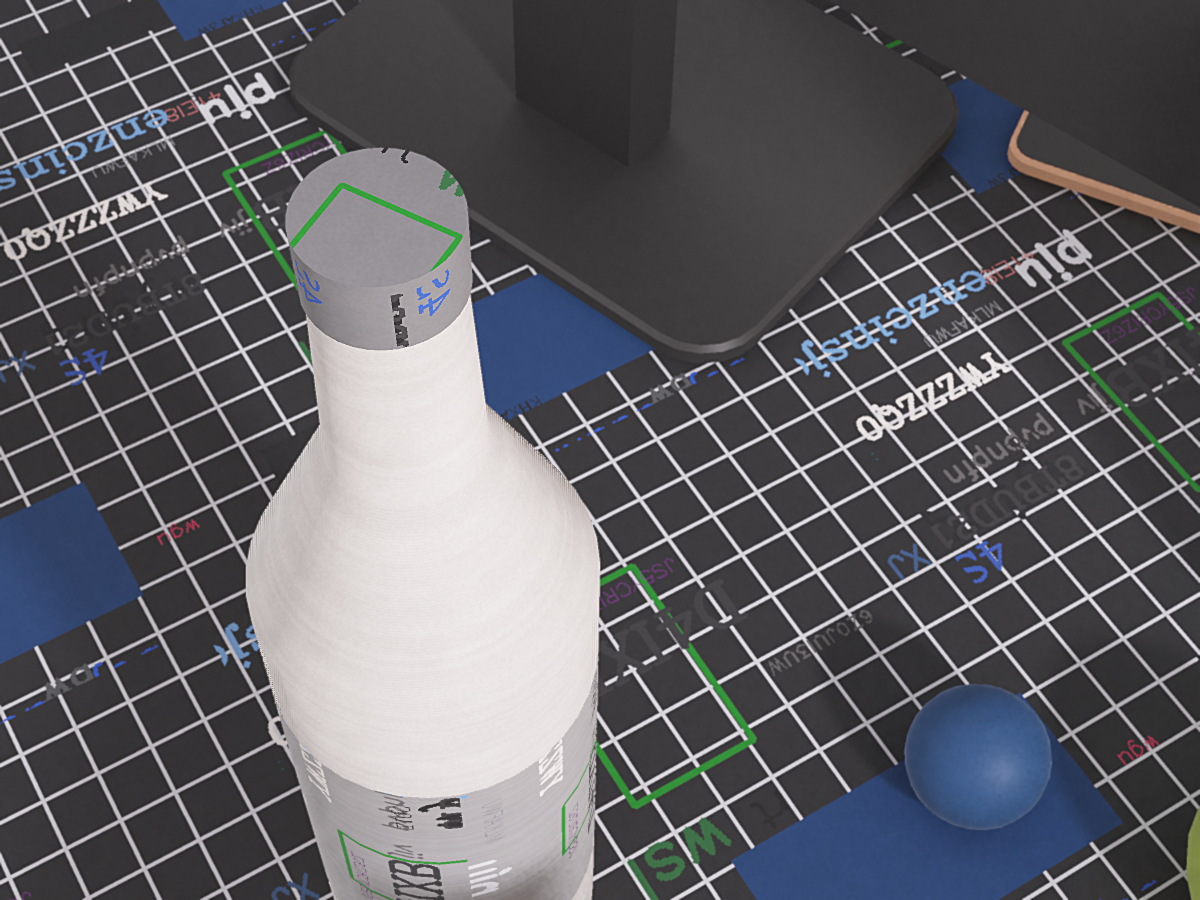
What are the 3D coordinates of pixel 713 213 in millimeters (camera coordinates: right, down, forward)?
(41, -86, 695)

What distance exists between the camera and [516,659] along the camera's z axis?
1.270ft

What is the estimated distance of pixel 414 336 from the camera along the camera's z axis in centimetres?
31.8

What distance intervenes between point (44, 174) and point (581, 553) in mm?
395

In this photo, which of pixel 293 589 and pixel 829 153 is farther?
pixel 829 153

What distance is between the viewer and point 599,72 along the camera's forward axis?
67.8 cm

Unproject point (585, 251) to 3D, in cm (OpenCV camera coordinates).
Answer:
(-0.5, -7.1, 68.4)

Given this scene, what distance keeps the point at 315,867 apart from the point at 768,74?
35.0 centimetres

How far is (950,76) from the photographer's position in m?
0.748

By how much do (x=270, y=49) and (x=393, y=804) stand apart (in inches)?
16.31

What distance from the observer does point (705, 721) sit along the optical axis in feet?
1.947

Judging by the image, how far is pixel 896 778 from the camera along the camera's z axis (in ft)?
1.915

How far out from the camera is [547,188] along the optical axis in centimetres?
70.0

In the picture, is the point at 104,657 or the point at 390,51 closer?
the point at 104,657

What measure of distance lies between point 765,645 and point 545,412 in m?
0.115

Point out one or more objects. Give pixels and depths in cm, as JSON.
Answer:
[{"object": "ball", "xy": [978, 756], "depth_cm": 54.4}]

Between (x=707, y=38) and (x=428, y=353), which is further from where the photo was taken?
(x=707, y=38)

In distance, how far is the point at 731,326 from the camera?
26.23 inches
